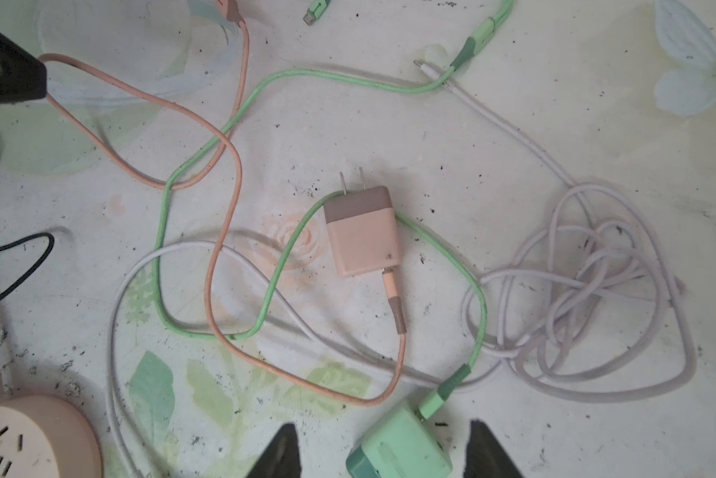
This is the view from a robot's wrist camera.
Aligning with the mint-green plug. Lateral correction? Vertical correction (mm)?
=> 11 right, 106 down
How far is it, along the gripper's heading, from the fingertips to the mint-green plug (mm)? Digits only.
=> 62
